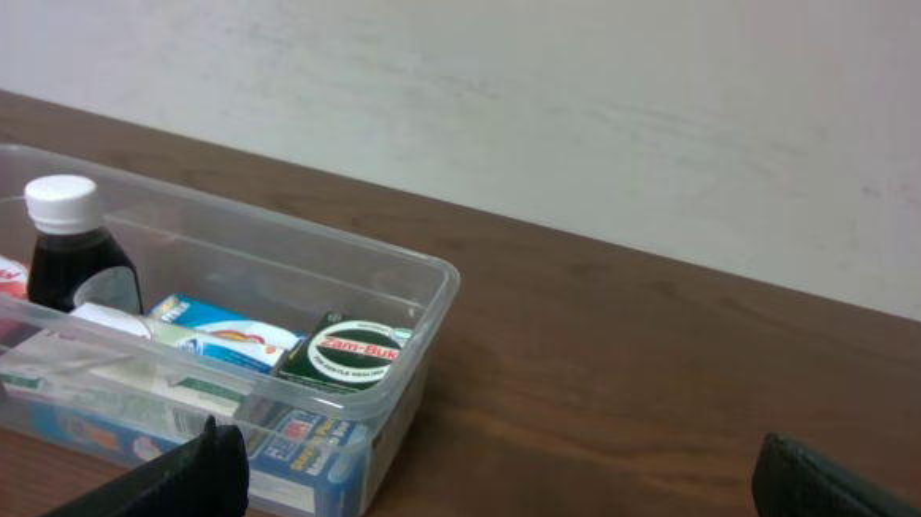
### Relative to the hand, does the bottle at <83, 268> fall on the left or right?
I'm going with left.

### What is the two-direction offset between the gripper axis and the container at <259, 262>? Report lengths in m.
You'd move 0.165 metres left and 0.061 metres down.

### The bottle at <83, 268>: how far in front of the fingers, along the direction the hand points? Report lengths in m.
That'd be 0.191 metres.

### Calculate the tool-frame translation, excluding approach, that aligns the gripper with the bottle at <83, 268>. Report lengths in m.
Move 0.236 metres left and 0.040 metres down.

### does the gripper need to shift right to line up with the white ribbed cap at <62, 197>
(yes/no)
No

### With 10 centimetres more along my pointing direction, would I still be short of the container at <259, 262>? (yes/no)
Yes

